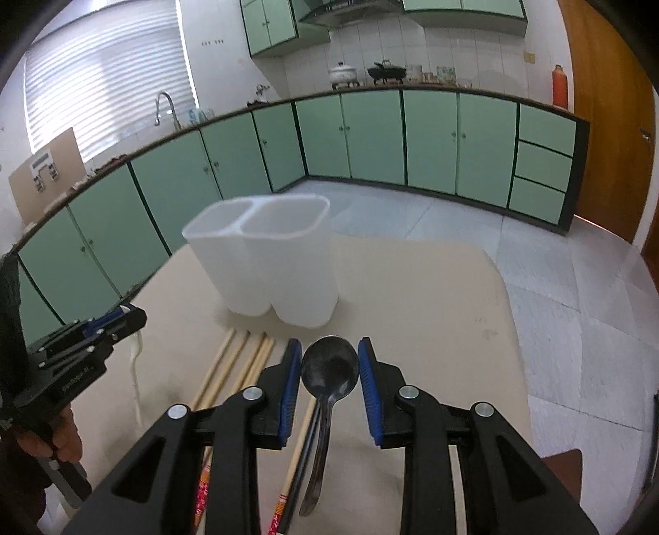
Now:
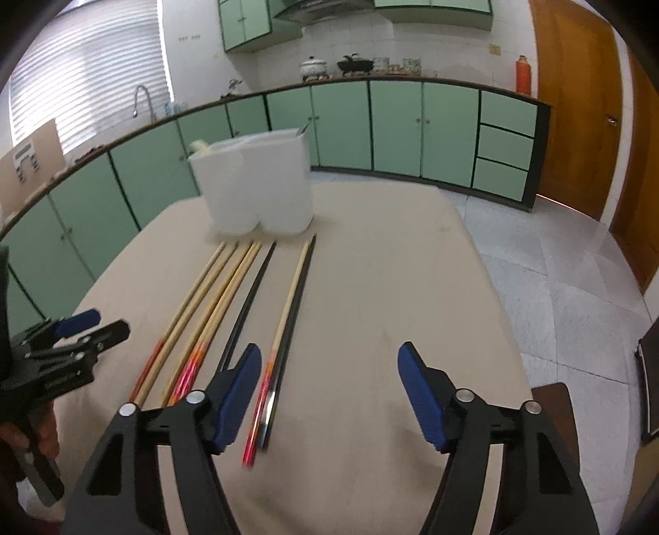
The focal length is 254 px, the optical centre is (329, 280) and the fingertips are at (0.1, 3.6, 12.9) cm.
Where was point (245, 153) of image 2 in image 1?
[248, 243]
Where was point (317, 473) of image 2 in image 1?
out of view
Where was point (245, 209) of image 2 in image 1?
[255, 295]
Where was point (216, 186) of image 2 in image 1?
[220, 270]
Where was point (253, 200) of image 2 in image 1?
[263, 290]
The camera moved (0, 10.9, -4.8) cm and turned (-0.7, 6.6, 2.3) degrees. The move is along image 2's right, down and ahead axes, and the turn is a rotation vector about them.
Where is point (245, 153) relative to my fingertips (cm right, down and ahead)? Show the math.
Same point in image 1: (248, 243)
Lens distortion: too large to triangulate
Depth ≈ 24.0 cm
Right of the camera ≈ -9.2 cm
Down from the camera ≈ -13.8 cm
From the fingertips = (right, down, depth) − fingertips = (-9.2, -13.8, 24.0) − (0.1, 3.6, 12.9) = (-9.3, -17.4, 11.1) cm
Would the fingertips close on that exact spot? no
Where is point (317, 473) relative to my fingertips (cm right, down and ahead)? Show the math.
Same point in image 1: out of view, so can't triangulate
Depth ≈ 12.0 cm
Right of the camera ≈ -0.7 cm
Down from the camera ≈ 11.7 cm
From the fingertips = (right, down, depth) − fingertips = (-0.7, 11.7, 12.0) − (0.1, 3.6, 12.9) = (-0.8, 8.1, -0.9) cm
Would the fingertips close on that exact spot? no
